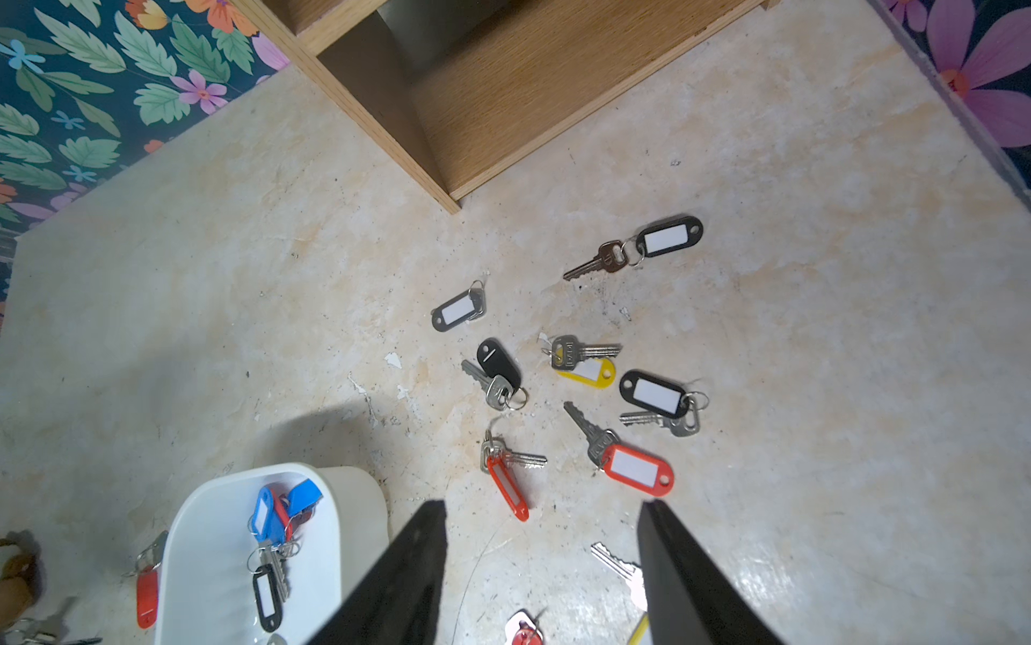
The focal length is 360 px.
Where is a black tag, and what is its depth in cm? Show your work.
Position in the image: (495, 361)
Edges: (480, 342), (515, 389)
Span in pixels = sqrt((515 - 480)^2 + (389 - 342)^2) = 59 px
Actual span ≈ 4.8 cm
Distance from the camera = focal length * actual span / span in pixels = 360 * 4.8 / 59 = 29.3 cm
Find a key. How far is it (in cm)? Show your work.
Position in the image: (571, 350)
Edges: (550, 352), (619, 352)
Span in pixels = 619 - 550 = 69 px
Actual span ≈ 5.2 cm
Distance from the camera = focal length * actual span / span in pixels = 360 * 5.2 / 69 = 27.1 cm
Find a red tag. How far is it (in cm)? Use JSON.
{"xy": [642, 471], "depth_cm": 24.8}
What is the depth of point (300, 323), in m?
0.373
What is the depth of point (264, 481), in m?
0.304
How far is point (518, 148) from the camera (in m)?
0.321
